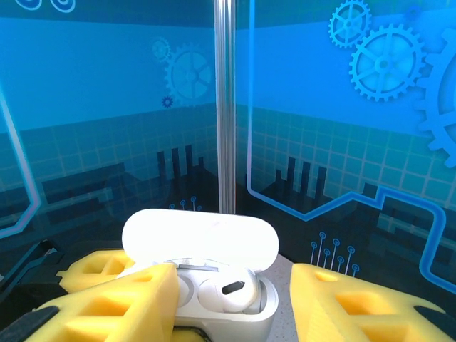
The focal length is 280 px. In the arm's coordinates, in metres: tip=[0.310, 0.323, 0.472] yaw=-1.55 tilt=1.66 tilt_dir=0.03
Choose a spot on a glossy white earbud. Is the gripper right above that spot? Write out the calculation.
Glossy white earbud: at (228, 288)
Spot straight below the gripper: (233, 289)
Error right in the picture ≈ -0.002 m
Error up in the picture ≈ 0.003 m
Picture right, in the arm's axes = (cos(yaw), sin(yaw)) = (cos(-1.55), sin(-1.55)) = (0.021, -1.000)
Picture up, in the arm's axes = (-sin(yaw), cos(yaw)) = (1.000, 0.021)
Move = error right × picture right + error up × picture up = -0.002 × (0.021, -1.000) + 0.003 × (1.000, 0.021) = (0.003, 0.002) m
Goal = tip + move = (0.310, 0.323) + (0.003, 0.002) = (0.313, 0.325) m
Distance to move = √(0.003² + 0.002²) = 0.004 m
Lined up (within 0.02 m)? 0.004 < 0.02, so yes
